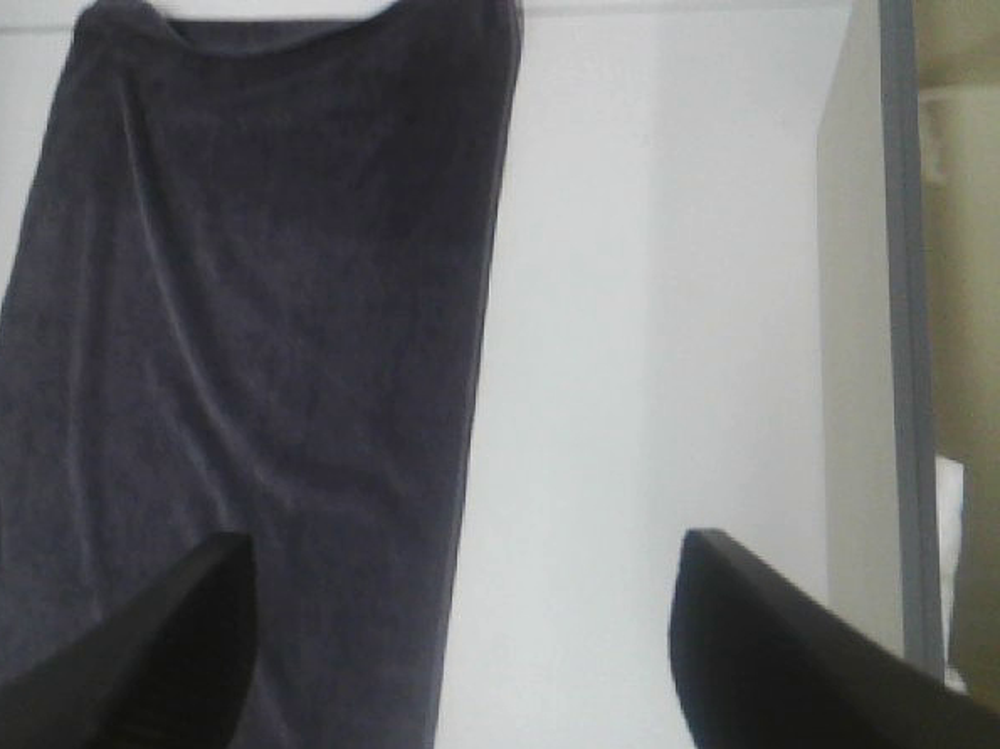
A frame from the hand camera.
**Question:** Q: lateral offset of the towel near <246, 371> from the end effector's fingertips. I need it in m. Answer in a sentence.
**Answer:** To line the gripper up with the towel near <246, 371>, it needs to move 0.120 m to the left.

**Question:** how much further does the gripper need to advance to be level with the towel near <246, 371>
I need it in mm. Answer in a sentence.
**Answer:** The axial distance from the jaws to the towel near <246, 371> is 366 mm.

